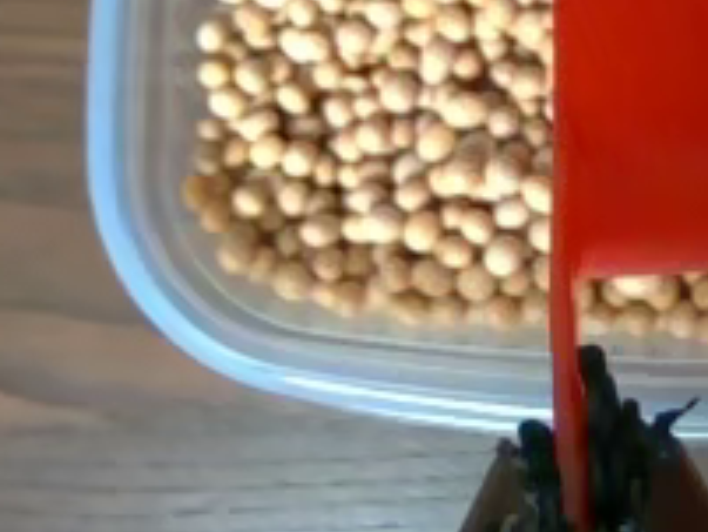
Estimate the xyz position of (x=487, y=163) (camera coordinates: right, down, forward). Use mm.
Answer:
(24, -18, 197)

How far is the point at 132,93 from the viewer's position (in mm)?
196

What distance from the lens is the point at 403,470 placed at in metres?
0.262

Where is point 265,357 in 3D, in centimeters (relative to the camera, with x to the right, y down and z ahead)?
(-1.3, 1.4, 19.3)

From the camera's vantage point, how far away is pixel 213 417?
0.272 m

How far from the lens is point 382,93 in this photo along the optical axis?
0.672 feet

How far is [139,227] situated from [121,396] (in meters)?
0.090

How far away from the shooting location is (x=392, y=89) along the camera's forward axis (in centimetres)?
20.4

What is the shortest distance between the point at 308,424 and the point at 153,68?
0.100 meters

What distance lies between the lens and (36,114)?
27.8 cm

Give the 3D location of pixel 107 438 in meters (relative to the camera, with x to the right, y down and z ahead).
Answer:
(-0.054, 0.038, 0.279)

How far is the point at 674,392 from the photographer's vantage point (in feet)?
0.589

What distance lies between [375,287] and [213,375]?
81mm

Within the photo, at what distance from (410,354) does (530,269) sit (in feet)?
0.085

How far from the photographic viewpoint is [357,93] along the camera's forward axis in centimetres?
20.6

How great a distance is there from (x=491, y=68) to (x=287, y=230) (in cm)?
4.6

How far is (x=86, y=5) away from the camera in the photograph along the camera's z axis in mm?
273
